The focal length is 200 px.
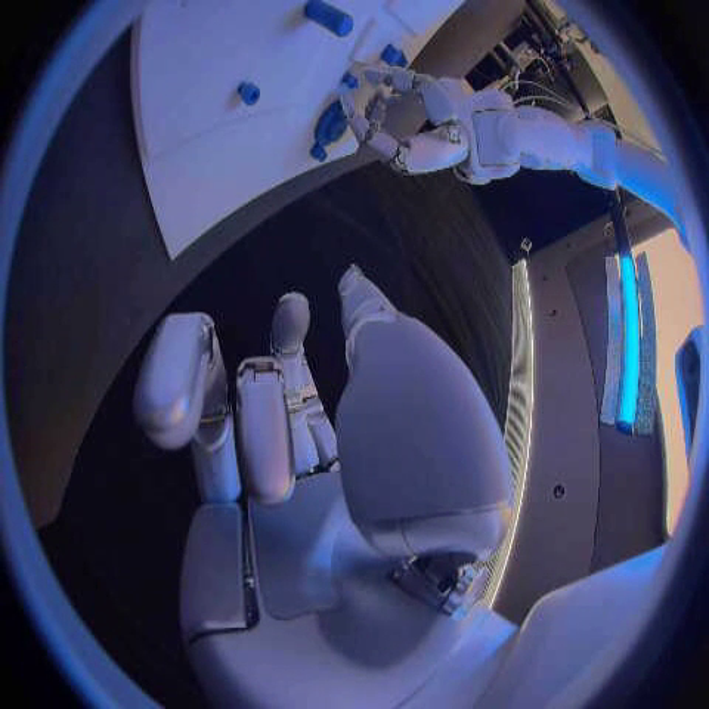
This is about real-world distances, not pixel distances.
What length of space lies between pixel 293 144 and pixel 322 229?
202 mm

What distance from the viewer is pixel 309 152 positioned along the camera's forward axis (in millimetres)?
237

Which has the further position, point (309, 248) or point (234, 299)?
point (309, 248)

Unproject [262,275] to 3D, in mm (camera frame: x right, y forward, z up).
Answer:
(-150, 308, 105)

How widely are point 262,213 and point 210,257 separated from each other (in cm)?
10.8

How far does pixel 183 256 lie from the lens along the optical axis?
0.621 ft

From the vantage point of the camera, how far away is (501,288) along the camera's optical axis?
1.802 metres

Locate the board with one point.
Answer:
[222,104]

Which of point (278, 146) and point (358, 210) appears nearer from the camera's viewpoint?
point (278, 146)

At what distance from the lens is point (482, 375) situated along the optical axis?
124.2cm

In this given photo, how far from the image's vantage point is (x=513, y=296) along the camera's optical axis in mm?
2134

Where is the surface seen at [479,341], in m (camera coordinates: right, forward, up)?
(0.918, 1.235, 0.059)

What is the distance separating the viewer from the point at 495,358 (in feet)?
4.811

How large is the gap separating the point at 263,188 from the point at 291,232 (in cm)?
12.4

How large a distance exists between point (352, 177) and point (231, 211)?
38.1 cm

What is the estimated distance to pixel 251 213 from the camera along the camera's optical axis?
26.6 cm

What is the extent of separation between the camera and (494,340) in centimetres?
147.0
